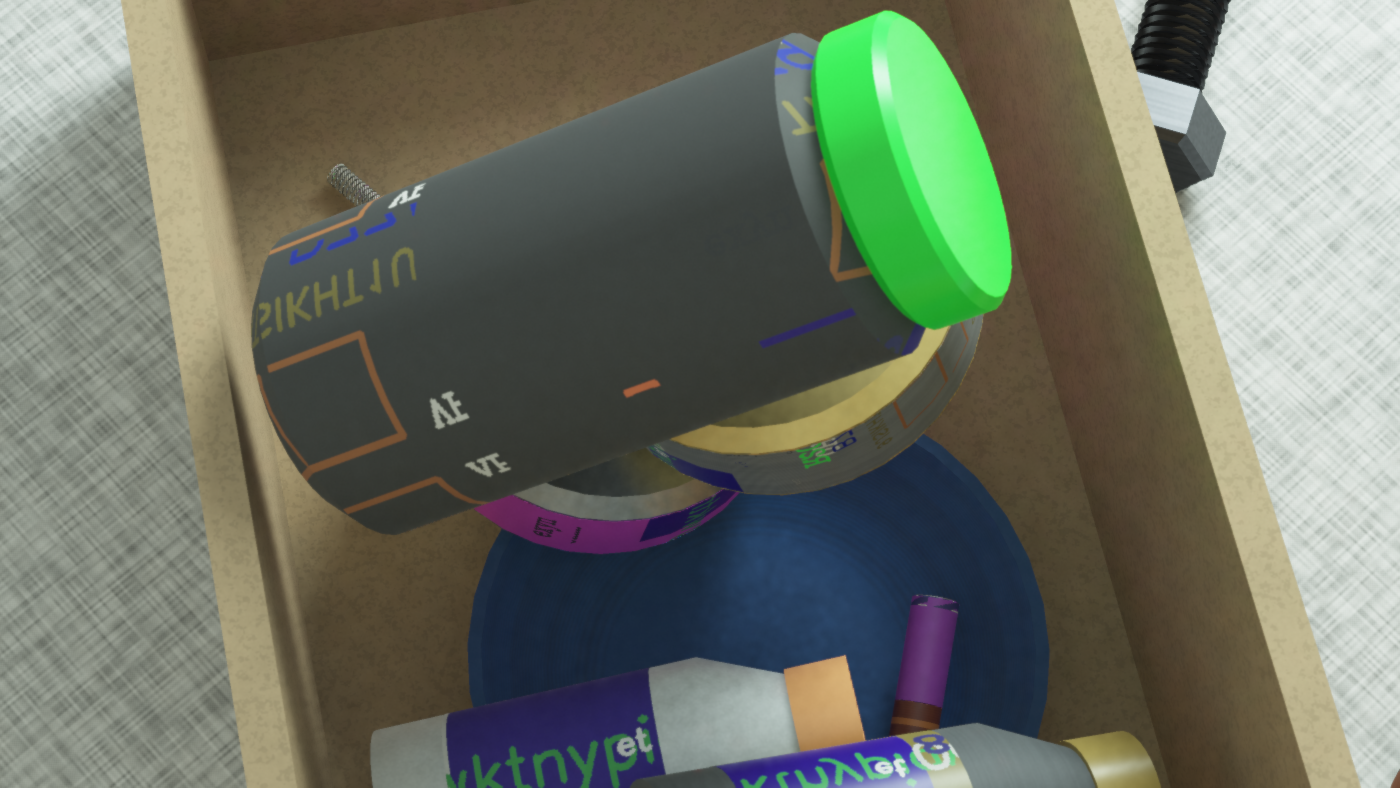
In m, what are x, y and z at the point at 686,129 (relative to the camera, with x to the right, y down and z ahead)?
(-0.002, -0.048, 0.562)

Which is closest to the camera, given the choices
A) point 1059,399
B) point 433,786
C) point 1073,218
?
point 433,786

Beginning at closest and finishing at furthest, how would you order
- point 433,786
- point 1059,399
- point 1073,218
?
1. point 433,786
2. point 1073,218
3. point 1059,399

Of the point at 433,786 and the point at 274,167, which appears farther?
the point at 274,167

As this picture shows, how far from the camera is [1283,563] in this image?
59.2 cm

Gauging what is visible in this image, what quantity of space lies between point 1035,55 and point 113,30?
24.0 cm

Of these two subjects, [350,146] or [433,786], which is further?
[350,146]

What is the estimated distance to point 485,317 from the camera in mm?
572

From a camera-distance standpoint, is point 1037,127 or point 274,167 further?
point 274,167

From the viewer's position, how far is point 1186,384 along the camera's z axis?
1.995ft

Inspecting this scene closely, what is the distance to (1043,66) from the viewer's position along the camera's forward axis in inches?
26.78

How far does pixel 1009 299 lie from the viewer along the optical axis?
29.33 inches

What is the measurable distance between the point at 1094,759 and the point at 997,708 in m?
0.07

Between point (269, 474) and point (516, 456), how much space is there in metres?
0.12

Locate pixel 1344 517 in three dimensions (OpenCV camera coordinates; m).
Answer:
(0.150, 0.029, 0.725)

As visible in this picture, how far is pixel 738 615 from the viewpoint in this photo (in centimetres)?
70.8

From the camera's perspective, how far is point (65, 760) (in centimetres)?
70.1

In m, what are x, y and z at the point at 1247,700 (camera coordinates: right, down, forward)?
(0.107, 0.060, 0.609)

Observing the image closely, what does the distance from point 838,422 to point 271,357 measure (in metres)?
0.11

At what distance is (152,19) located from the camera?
64.2 cm

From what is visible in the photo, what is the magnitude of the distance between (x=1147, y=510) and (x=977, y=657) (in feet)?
0.19

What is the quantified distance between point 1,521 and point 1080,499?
0.25 metres

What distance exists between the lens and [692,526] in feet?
2.25
